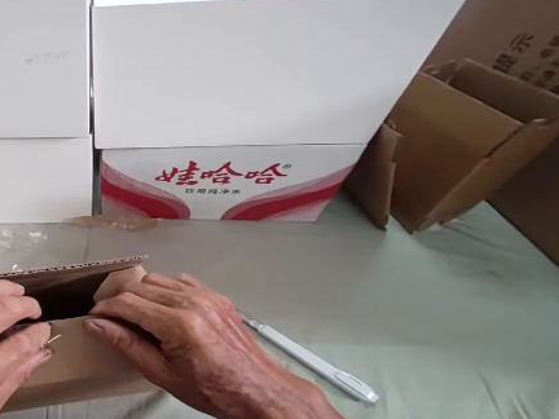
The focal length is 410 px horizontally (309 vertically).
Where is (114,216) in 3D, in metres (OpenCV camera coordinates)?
(-0.238, 0.020, 0.625)

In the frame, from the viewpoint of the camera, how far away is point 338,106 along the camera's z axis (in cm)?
56.0

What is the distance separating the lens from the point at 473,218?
2.775 ft

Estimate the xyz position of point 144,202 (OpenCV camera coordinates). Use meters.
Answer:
(-0.190, -0.011, 0.628)

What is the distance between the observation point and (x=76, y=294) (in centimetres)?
35.0

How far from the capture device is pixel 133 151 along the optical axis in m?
0.53

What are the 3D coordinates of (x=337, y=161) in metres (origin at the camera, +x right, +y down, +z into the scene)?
(0.065, -0.084, 0.640)

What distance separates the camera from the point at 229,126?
542 mm

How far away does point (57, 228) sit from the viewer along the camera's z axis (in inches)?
22.79

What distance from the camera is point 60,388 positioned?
28.7 centimetres

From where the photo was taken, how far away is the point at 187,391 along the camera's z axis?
0.26 meters

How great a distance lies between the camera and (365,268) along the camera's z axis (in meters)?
0.70

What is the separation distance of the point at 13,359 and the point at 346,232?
0.61 meters
